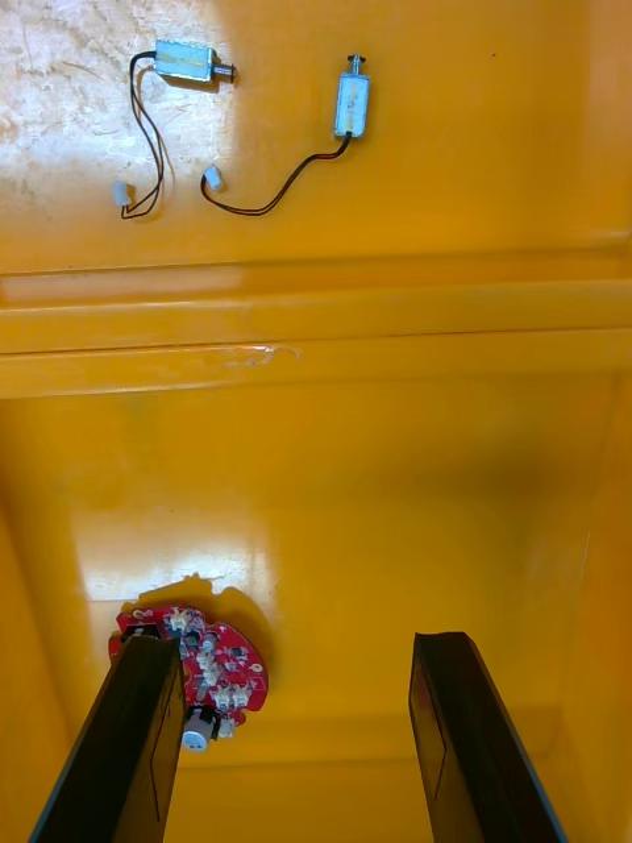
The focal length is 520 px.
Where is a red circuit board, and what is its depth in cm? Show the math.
Position in the image: (217, 665)
Opposite edges: (122, 612), (263, 699)
Apparent span = sqrt((263 - 122)^2 + (699 - 612)^2) = 166 px
Physical span ≈ 9.2 cm
Distance from the camera = focal length * physical span / apparent span = 520 * 9.2 / 166 = 28.8 cm
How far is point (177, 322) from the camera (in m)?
0.162
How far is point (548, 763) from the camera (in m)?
0.316
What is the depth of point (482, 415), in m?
0.243
